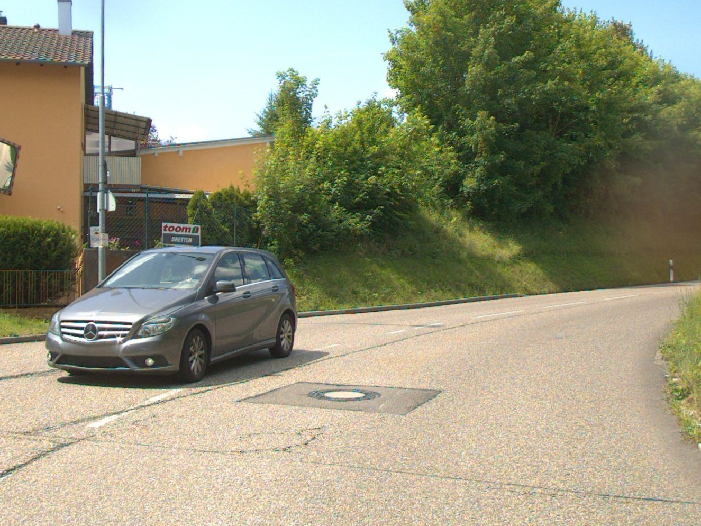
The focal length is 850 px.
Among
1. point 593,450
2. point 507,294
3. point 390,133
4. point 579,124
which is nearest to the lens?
point 593,450

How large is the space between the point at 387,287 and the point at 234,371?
15257 mm

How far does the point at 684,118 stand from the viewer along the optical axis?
51.1 meters

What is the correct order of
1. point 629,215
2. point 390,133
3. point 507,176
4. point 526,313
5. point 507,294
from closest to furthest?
point 526,313
point 507,294
point 390,133
point 507,176
point 629,215

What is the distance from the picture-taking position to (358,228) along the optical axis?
86.8 ft

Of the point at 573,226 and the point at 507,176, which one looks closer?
the point at 507,176

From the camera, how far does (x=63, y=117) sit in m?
24.6

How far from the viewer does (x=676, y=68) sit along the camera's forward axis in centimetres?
5871

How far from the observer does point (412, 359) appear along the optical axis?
39.8 ft

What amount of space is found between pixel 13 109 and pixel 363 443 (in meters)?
20.9

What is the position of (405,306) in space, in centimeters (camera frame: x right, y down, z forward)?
(154, 115, 2394)

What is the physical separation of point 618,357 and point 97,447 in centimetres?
806

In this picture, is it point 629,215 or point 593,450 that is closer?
point 593,450

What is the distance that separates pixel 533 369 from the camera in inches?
431

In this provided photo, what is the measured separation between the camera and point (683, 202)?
2077 inches

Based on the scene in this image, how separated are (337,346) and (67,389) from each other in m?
5.38

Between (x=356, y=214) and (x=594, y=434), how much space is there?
20.6 metres

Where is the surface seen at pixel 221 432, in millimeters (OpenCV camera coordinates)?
(-1058, 1328, 7000)

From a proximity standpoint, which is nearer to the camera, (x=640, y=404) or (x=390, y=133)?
(x=640, y=404)

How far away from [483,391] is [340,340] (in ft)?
18.4

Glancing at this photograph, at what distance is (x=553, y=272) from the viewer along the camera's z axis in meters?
35.6

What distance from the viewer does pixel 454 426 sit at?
7481 millimetres

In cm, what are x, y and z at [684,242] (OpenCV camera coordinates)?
(1929, -114, 5001)
